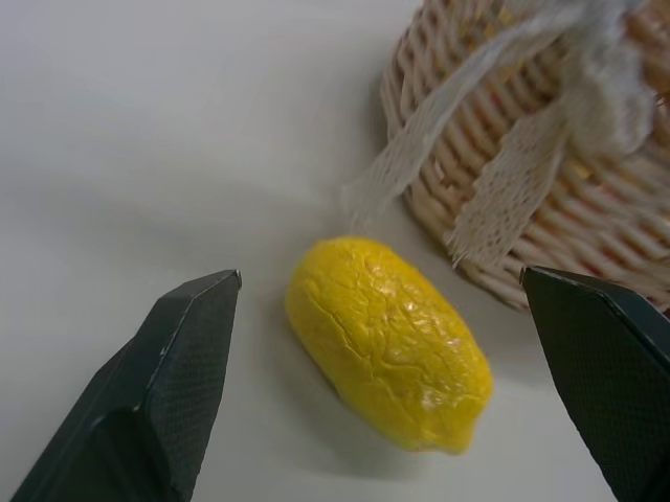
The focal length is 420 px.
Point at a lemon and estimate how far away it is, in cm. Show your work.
Position in the image: (401, 358)
Edges: (306, 255), (472, 433)
Size in the image = sqrt((472 - 306)^2 + (433 - 255)^2) = 243 px
Actual size ≈ 7.8 cm
Depth = focal length * actual size / size in the image = 420 * 7.8 / 243 = 13.5 cm
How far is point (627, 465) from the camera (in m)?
0.07
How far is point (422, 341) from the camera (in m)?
0.12
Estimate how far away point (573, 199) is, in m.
0.14
